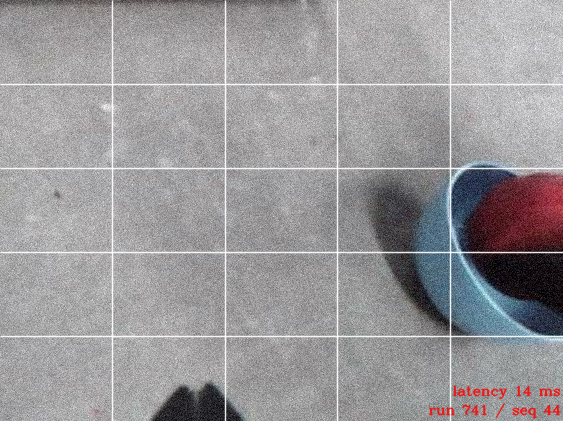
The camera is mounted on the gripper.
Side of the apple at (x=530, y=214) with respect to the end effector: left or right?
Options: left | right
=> right
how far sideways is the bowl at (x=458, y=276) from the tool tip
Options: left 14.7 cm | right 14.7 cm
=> right 14.7 cm
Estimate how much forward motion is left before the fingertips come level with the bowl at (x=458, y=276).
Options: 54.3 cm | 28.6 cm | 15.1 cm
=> 28.6 cm
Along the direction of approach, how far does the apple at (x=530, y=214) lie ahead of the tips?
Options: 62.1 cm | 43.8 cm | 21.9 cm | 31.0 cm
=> 31.0 cm
